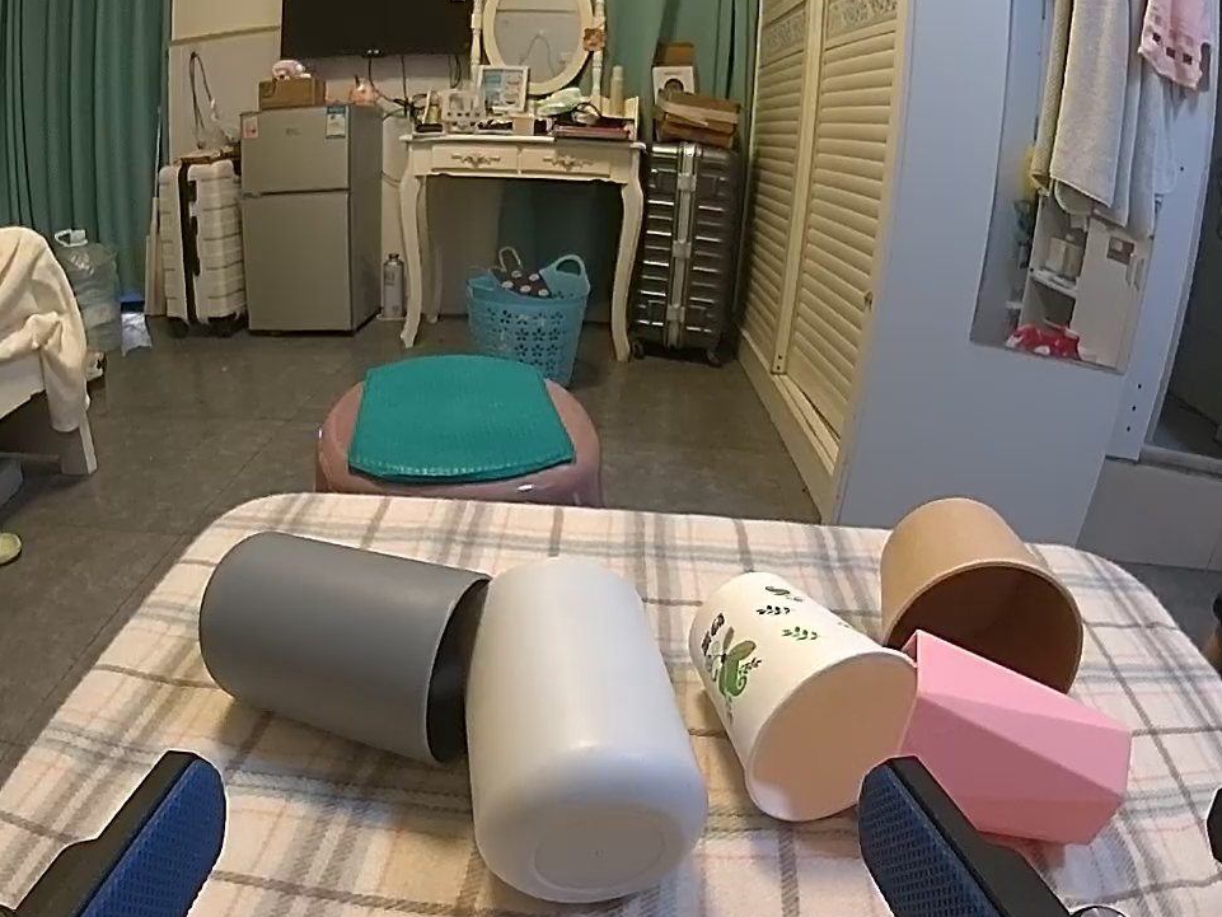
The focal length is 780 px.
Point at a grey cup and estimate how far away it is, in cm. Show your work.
Position in the image: (327, 644)
Endpoints: (322, 732), (359, 548)
Apparent span = sqrt((359 - 322)^2 + (732 - 548)^2) = 188 px
Actual span: about 6.6 cm
Depth = focal length * actual span / apparent span = 780 * 6.6 / 188 = 27.4 cm
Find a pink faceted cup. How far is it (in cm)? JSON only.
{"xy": [1026, 752], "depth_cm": 21.8}
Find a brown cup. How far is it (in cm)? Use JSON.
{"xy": [982, 593], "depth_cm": 30.7}
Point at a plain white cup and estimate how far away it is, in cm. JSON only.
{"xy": [581, 733], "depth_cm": 20.8}
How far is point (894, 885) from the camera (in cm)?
9.2
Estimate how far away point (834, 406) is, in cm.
157.0
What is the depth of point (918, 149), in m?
1.092
